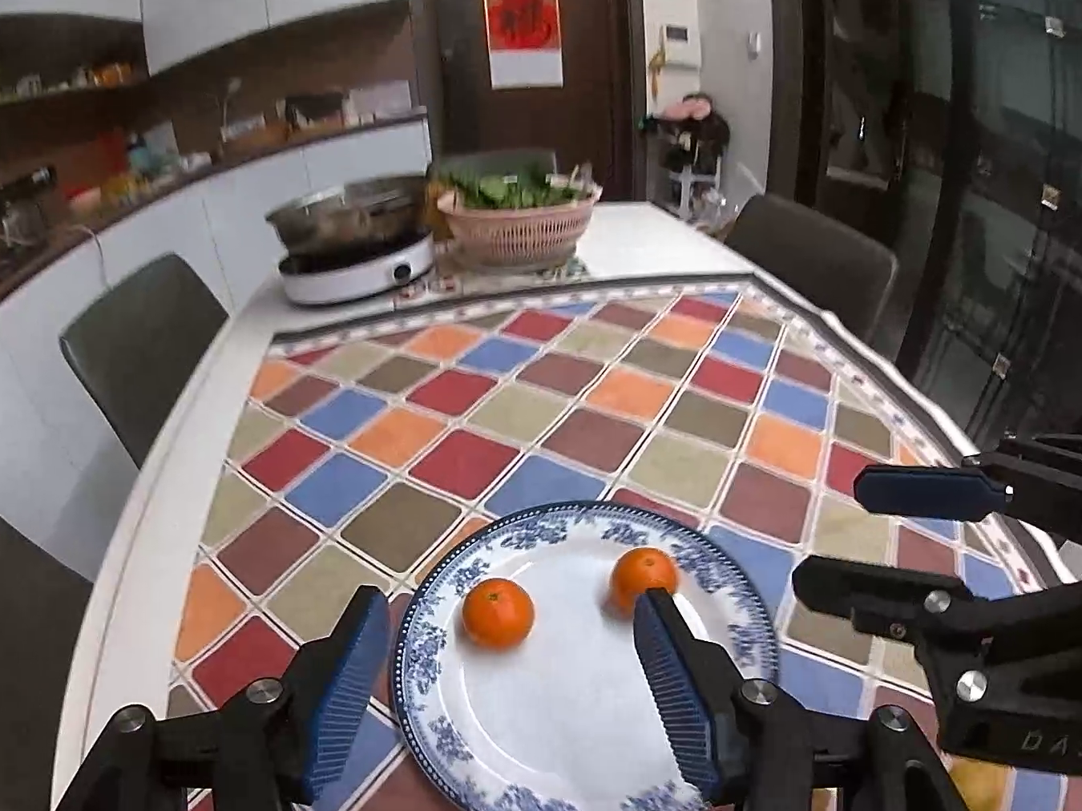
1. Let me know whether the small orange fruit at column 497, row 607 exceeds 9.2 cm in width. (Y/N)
N
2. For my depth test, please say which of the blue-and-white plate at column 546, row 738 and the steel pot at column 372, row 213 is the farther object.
The more distant is the steel pot.
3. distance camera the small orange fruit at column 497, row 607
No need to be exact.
Looks like 26 cm.
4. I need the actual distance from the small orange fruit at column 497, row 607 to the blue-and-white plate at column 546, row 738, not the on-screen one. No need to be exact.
I'd say 8 cm.
